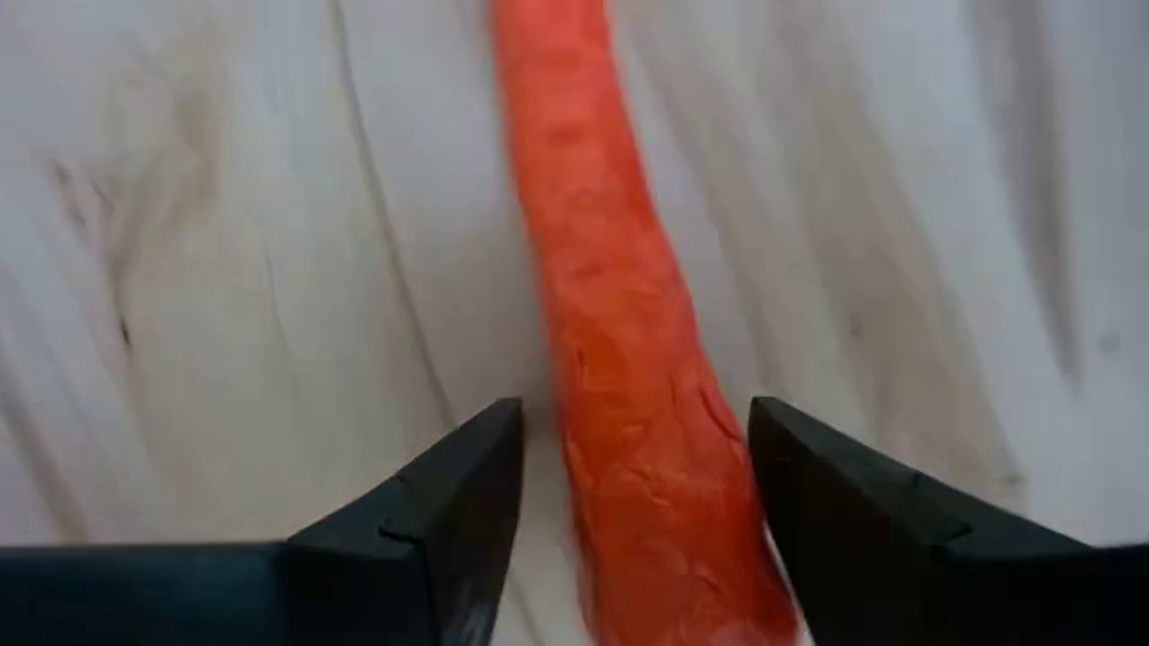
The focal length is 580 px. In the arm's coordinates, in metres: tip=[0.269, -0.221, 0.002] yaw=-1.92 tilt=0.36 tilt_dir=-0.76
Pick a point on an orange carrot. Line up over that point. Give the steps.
Orange carrot: at (618, 323)
Spot straight below the gripper: (641, 425)
Offset right in the picture ≈ -0.008 m
Offset up in the picture ≈ 0.019 m
Picture right, in the arm's axes = (cos(yaw), sin(yaw)) = (cos(-1.92), sin(-1.92)) = (-0.342, -0.940)
Picture up, in the arm's axes = (-sin(yaw), cos(yaw)) = (0.940, -0.342)
Move = offset right · picture right + offset up · picture up = -0.008 · (-0.342, -0.940) + 0.019 · (0.940, -0.342) = (0.021, 0.001) m
Goal = tip + move = (0.269, -0.221) + (0.021, 0.001) = (0.290, -0.220) m
Distance to move = √(0.021² + 0.001²) = 0.021 m
Lined up before the move (within 0.02 m)? 0.021 ≥ 0.02, so no
